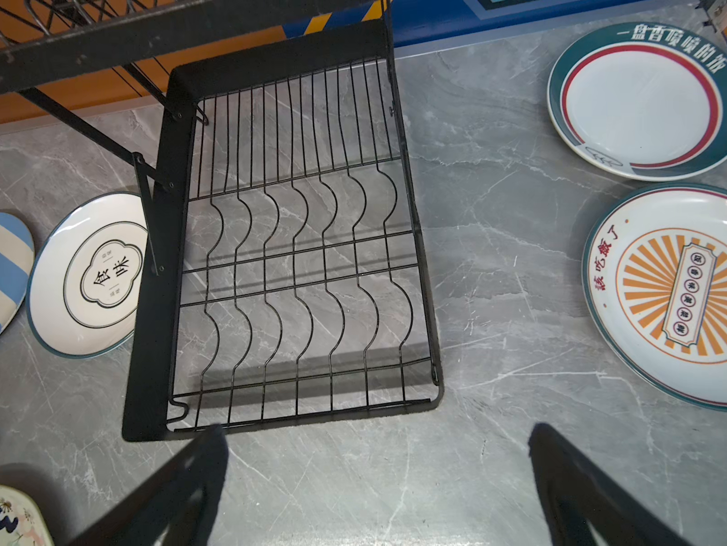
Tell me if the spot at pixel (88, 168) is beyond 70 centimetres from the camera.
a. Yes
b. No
b. No
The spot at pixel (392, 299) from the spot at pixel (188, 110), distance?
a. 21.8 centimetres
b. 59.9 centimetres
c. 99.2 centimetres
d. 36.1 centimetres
d. 36.1 centimetres
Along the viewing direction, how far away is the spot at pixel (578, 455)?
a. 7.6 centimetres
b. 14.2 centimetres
a. 7.6 centimetres
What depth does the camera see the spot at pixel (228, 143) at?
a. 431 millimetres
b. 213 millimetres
a. 431 millimetres
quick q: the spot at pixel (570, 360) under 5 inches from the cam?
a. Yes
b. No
b. No
